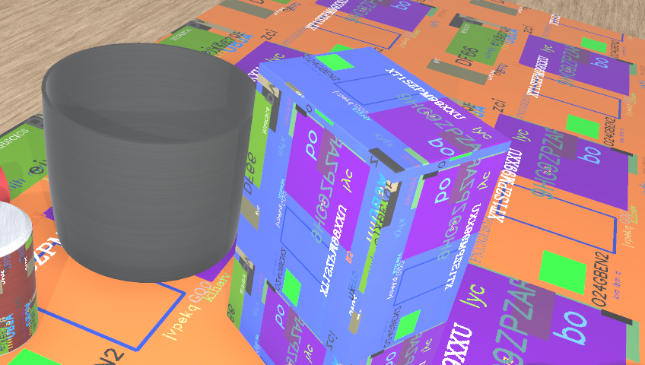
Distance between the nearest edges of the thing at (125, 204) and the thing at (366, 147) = 54 millimeters
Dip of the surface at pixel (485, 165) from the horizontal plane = 90°
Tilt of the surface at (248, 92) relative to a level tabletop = 90°
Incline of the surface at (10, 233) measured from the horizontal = 0°
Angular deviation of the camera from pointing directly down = 57°
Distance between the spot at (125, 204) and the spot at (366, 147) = 267 millimeters
